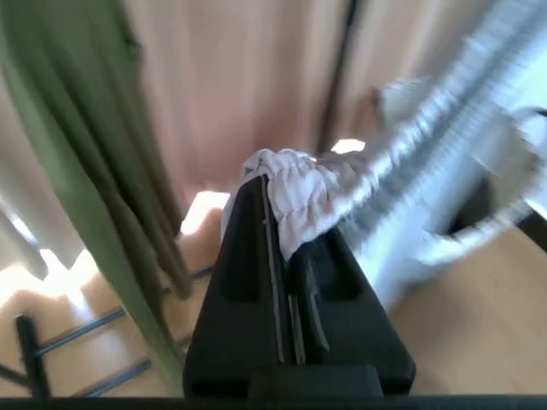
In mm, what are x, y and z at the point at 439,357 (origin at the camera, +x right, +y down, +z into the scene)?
(441, 407, 1028)

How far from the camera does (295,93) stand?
3.100 feet

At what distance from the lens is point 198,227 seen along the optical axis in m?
1.126

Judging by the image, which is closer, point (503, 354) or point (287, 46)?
point (287, 46)

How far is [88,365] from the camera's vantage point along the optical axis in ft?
2.894

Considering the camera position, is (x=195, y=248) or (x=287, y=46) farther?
(x=195, y=248)

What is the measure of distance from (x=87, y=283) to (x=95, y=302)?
0.066m

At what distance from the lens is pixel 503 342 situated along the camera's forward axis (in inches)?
42.64

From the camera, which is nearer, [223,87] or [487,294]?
[223,87]

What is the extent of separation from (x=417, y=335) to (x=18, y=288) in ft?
3.612

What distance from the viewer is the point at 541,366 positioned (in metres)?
1.048

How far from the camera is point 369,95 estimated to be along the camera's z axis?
3.683 feet

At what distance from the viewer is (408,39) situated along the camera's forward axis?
40.99 inches

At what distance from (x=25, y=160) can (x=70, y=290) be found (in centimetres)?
43.0

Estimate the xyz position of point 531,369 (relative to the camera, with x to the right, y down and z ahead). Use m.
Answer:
(0.687, 0.441, 1.042)

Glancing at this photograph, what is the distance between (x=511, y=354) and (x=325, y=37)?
97.6 centimetres

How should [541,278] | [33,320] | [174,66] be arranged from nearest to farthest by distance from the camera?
1. [174,66]
2. [33,320]
3. [541,278]

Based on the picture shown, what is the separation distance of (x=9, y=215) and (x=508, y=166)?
1098 millimetres

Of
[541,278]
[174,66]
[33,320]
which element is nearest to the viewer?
[174,66]

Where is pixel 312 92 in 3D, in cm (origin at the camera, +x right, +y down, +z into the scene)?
(10.0, -29.2, 97.6)

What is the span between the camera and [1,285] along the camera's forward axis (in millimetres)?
946

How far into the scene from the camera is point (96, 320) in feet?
3.080

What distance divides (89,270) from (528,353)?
1239mm
